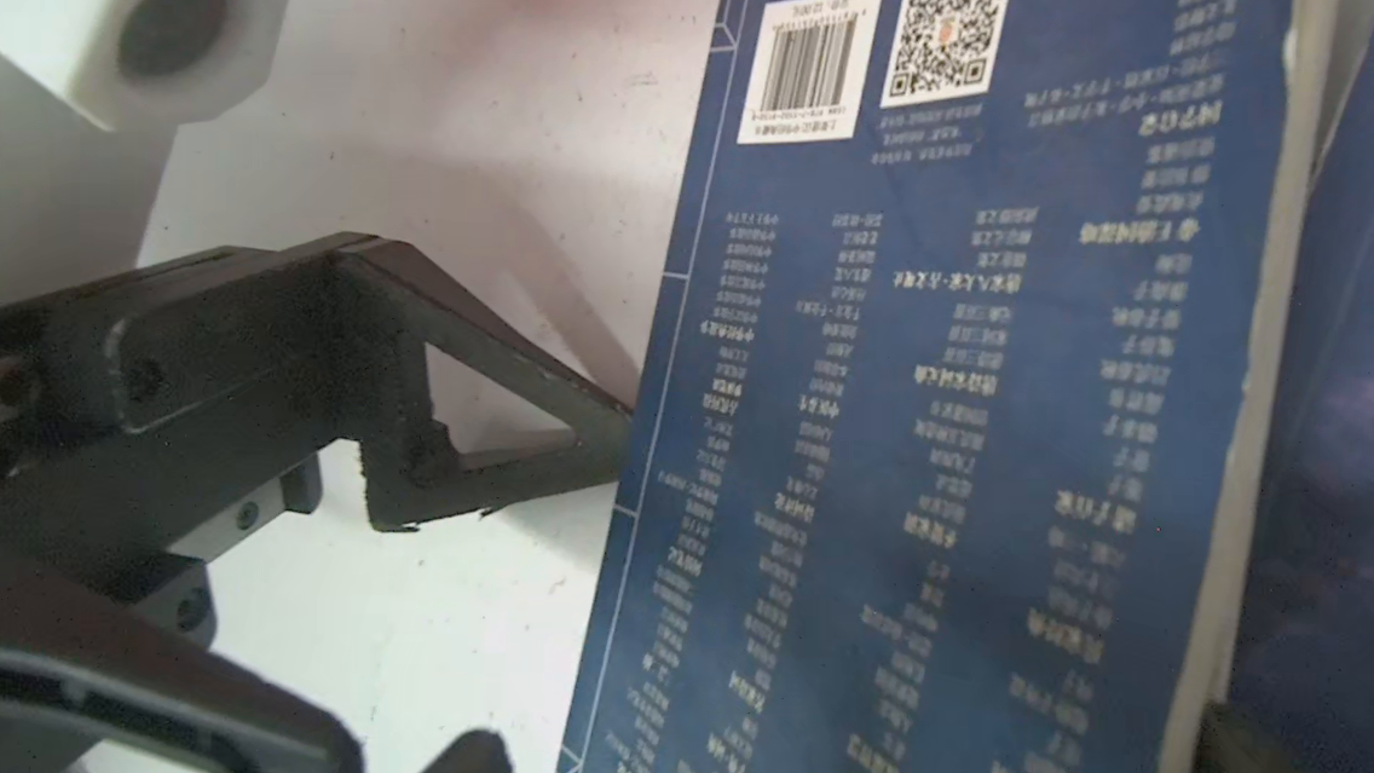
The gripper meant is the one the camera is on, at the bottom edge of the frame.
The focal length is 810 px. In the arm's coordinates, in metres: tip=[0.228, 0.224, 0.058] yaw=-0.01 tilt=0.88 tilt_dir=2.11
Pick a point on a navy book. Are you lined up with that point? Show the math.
Navy book: at (927, 555)
Going straight down, the gripper lands at: (876, 729)
Error right in the picture ≈ 0.009 m
Error up in the picture ≈ 0.022 m
Picture right, in the arm's axes = (cos(yaw), sin(yaw)) = (cos(-0.01), sin(-0.01)) = (1.000, -0.010)
Picture up, in the arm's axes = (-sin(yaw), cos(yaw)) = (0.010, 1.000)
Move = error right · picture right + error up · picture up = 0.009 · (1.000, -0.010) + 0.022 · (0.010, 1.000) = (0.009, 0.022) m
Goal = tip + move = (0.228, 0.224) + (0.009, 0.022) = (0.237, 0.246) m
Length of the move = √(0.009² + 0.022²) = 0.024 m
Lined up (within 0.02 m)? 0.024 ≥ 0.02, so no
